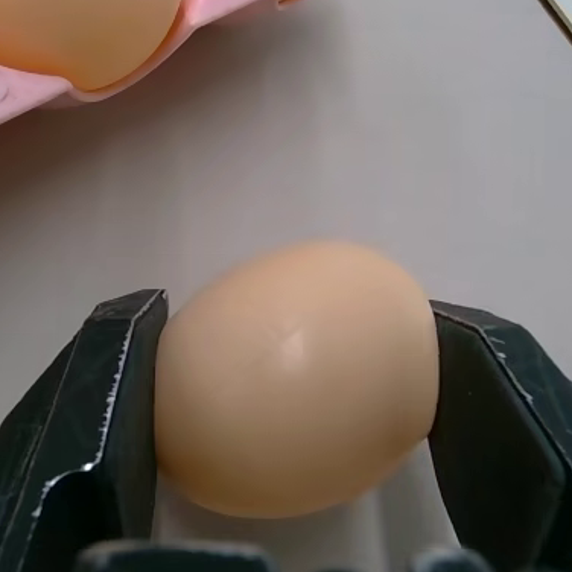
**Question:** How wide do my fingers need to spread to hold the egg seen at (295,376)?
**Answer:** Approximately 1.5 inches.

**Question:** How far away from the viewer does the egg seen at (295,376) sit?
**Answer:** Approximately 3.0 inches.

